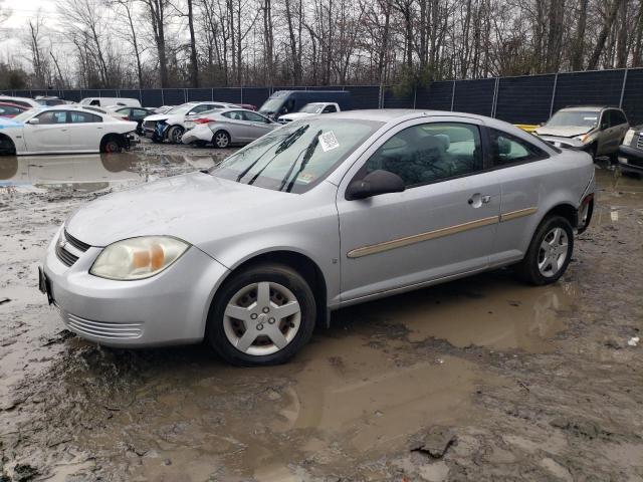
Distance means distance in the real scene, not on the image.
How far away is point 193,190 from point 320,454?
212 centimetres

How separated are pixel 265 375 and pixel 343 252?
95cm

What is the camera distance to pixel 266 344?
349cm

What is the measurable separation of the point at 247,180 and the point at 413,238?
1315mm

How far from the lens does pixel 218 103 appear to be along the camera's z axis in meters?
22.3

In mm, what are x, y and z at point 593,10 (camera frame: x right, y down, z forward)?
(12706, -10780, 25078)

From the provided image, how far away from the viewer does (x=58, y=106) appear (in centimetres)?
1545

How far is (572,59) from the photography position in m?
26.2

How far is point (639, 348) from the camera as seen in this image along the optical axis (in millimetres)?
3842

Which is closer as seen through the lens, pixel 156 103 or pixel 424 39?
pixel 424 39

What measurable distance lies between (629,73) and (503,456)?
59.1 ft

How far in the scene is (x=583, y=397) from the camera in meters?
3.20

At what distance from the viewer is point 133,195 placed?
13.0 feet

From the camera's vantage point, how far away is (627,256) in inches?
237

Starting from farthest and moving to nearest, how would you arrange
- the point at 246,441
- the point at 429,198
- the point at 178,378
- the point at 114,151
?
the point at 114,151
the point at 429,198
the point at 178,378
the point at 246,441

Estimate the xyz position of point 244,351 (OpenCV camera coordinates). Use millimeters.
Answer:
(-486, 702, 3391)

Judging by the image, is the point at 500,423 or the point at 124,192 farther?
the point at 124,192

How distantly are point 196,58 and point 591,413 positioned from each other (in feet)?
153

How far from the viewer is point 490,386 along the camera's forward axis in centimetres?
331

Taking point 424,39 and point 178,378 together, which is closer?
point 178,378

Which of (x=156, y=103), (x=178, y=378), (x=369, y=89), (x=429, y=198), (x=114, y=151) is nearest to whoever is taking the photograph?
(x=178, y=378)

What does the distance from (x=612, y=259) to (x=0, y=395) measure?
19.2 ft

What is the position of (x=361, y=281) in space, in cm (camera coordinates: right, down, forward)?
(28, 29, 378)
